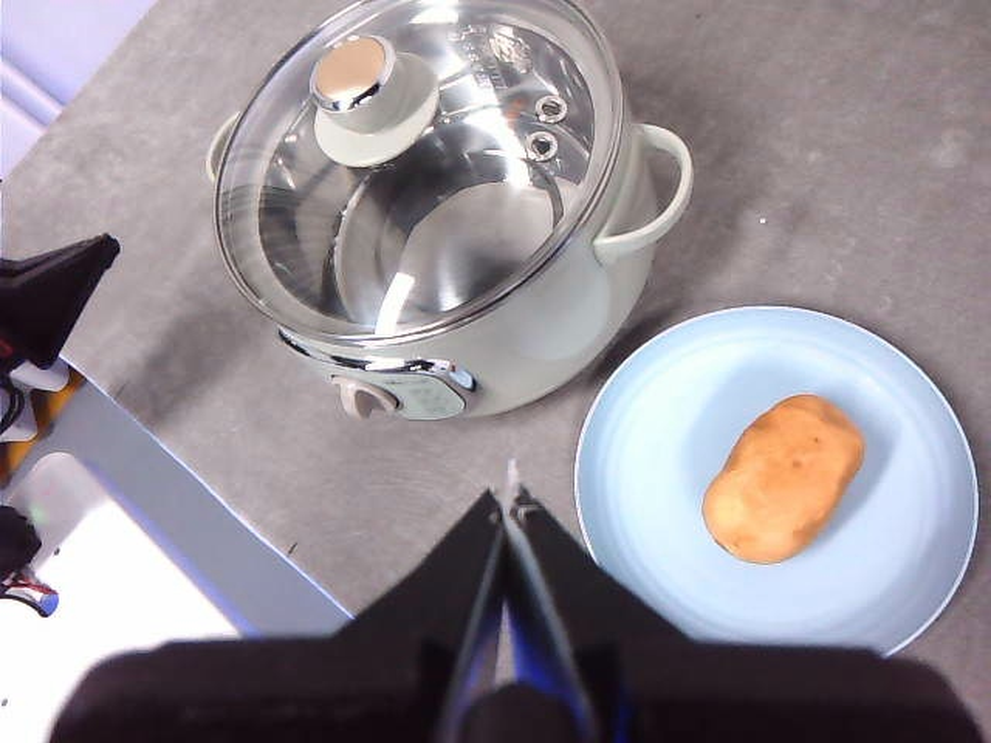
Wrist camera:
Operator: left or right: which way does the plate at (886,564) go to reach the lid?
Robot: Left.
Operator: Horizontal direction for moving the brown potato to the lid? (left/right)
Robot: Left.
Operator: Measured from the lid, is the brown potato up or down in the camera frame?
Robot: Down.
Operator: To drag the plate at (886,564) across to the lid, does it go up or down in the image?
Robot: Up.
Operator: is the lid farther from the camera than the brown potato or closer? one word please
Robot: Farther.
